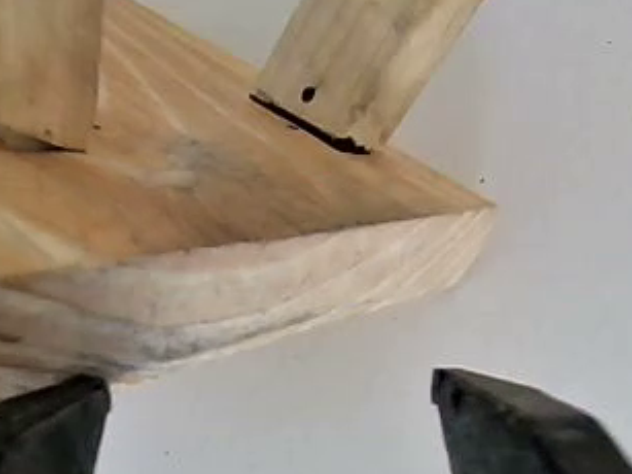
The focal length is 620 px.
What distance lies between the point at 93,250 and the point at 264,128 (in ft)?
0.242

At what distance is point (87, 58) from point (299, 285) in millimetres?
49

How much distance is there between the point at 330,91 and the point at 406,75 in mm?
17

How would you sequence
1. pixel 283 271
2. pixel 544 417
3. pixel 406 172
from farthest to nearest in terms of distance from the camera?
pixel 406 172 > pixel 283 271 > pixel 544 417

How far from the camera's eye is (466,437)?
0.284 ft

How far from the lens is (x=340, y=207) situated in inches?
4.65

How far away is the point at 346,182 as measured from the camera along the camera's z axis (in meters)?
0.132

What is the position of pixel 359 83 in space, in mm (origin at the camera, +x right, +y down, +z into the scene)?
(9, -32, 140)

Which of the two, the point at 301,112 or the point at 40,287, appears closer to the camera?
the point at 40,287

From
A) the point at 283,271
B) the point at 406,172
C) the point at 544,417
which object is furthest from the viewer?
the point at 406,172

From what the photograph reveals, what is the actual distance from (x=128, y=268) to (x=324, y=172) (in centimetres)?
6.3

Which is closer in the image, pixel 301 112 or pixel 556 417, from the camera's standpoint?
pixel 556 417

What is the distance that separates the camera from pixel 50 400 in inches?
2.99

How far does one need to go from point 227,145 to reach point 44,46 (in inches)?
1.64

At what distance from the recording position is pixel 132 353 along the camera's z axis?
0.292ft

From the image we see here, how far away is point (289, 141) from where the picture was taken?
14.3 centimetres

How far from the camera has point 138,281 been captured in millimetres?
82

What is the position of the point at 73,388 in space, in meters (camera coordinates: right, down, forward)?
(-0.032, 0.020, 0.080)

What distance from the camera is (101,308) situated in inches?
3.18

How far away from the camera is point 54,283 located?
7.5 centimetres

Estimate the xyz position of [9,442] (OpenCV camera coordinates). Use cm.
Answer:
(-3.4, 2.3, 6.6)

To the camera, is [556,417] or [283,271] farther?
[283,271]
